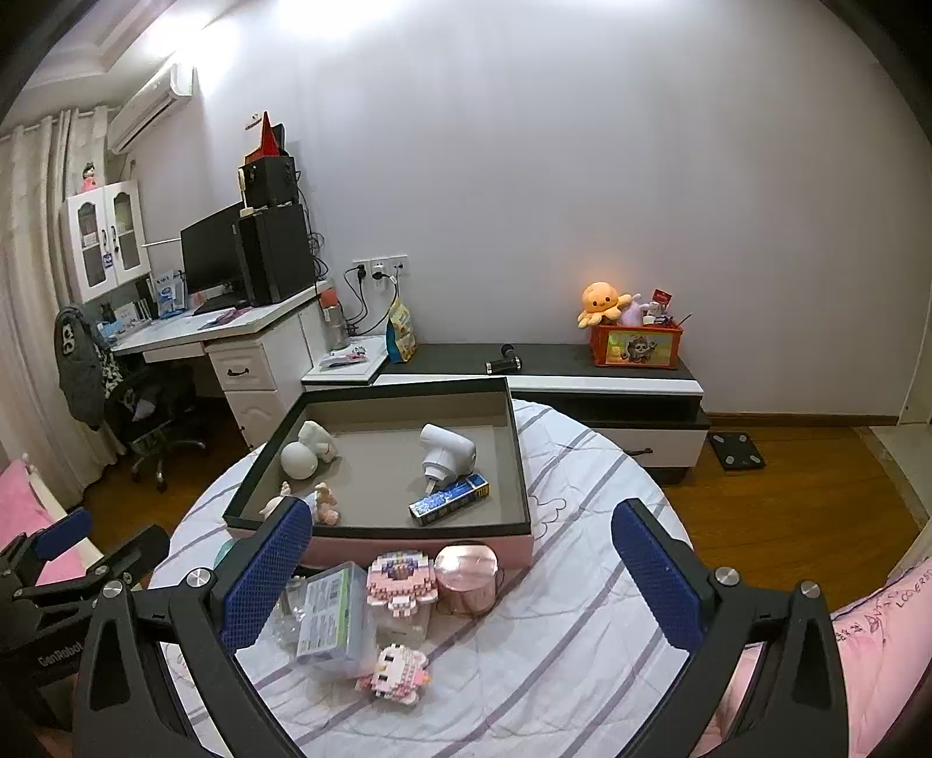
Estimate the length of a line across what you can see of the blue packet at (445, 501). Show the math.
Actual span ≈ 8.0 cm
Opposite edges: (412, 517), (487, 481)
Span in pixels = sqrt((487 - 412)^2 + (517 - 481)^2) = 83 px
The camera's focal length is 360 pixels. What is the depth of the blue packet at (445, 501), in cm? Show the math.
Depth = focal length * actual span / span in pixels = 360 * 8.0 / 83 = 34.7 cm
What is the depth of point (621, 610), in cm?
22.2
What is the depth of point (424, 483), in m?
0.371
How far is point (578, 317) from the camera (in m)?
1.349
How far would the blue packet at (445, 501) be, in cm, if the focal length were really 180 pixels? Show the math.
Depth = focal length * actual span / span in pixels = 180 * 8.0 / 83 = 17.3 cm
